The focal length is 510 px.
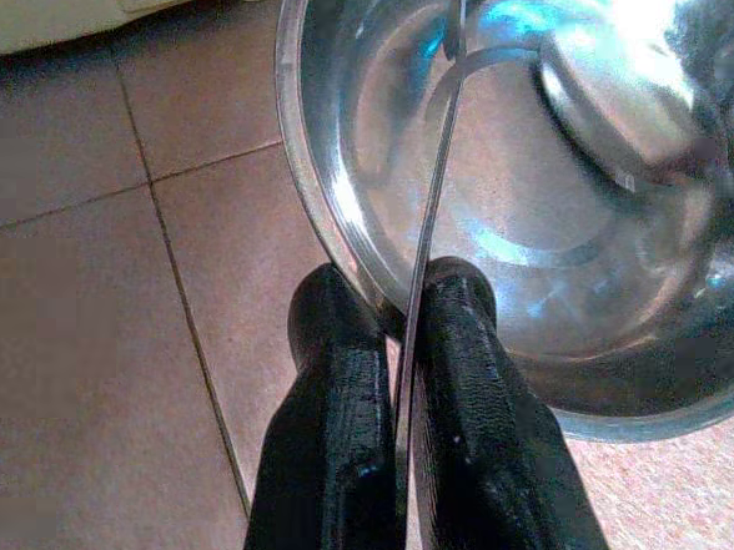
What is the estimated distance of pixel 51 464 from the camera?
12.9cm

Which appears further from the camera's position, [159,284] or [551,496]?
[159,284]

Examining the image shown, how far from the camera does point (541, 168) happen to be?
14.4 centimetres

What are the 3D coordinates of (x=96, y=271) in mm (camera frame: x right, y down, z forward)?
(-90, -1, 165)

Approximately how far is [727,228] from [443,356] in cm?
11.7

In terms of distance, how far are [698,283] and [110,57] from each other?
253 millimetres

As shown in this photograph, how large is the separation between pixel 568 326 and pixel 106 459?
12.5cm

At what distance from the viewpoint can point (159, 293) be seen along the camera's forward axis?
16.0cm

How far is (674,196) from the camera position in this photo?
5.73 inches

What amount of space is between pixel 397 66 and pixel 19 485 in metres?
0.146

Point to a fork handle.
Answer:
[420,263]

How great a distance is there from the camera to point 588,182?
146 mm

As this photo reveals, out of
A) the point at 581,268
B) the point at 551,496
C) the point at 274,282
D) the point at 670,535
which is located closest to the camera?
the point at 551,496

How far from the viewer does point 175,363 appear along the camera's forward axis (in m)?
0.145

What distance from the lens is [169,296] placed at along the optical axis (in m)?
0.159

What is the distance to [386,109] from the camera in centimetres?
13.1

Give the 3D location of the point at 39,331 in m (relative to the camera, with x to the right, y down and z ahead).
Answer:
(-0.101, 0.017, 0.152)

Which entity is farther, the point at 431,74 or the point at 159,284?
the point at 159,284
